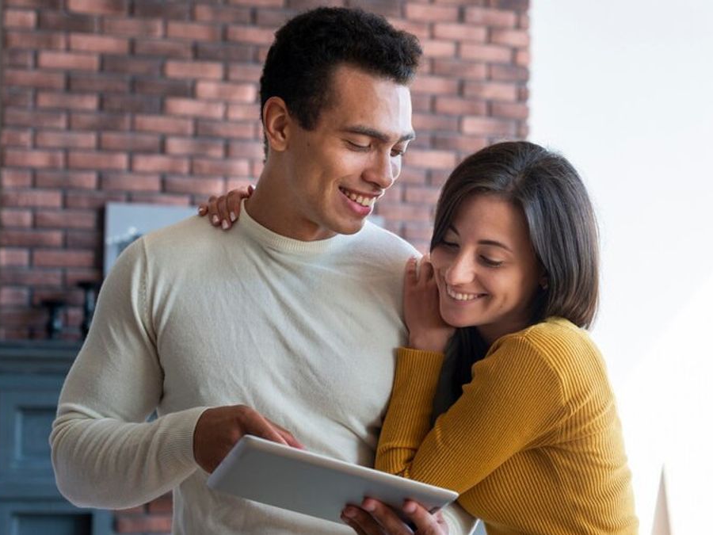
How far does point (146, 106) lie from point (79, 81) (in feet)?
0.89

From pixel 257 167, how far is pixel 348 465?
3471 mm

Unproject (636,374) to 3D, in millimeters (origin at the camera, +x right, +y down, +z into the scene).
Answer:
(1248, 477, 5387)

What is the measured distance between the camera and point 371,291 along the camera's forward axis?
1973 mm

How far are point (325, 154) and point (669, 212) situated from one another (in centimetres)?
389

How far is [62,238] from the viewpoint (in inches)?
186

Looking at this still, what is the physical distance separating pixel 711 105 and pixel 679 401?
53.6 inches

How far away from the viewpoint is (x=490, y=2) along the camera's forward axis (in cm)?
511

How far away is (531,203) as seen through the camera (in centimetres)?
190

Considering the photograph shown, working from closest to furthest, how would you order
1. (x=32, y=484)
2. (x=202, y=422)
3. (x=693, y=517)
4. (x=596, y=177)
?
1. (x=202, y=422)
2. (x=693, y=517)
3. (x=32, y=484)
4. (x=596, y=177)

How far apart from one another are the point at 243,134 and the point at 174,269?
9.88 feet

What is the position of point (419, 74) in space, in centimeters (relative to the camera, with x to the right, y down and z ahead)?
(26, -79, 494)

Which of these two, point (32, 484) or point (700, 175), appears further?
point (700, 175)

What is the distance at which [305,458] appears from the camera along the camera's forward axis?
1458 mm

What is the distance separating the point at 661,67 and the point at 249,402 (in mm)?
4103

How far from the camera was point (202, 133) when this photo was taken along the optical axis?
4829 millimetres

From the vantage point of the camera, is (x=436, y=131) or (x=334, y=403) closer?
(x=334, y=403)

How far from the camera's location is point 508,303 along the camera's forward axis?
75.7 inches

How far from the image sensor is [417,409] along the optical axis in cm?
186

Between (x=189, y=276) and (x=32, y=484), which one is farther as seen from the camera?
(x=32, y=484)

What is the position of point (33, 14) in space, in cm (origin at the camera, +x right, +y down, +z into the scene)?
(-124, -97, 468)

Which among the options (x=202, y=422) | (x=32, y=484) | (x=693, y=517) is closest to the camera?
(x=202, y=422)

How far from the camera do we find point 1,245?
4.68 meters
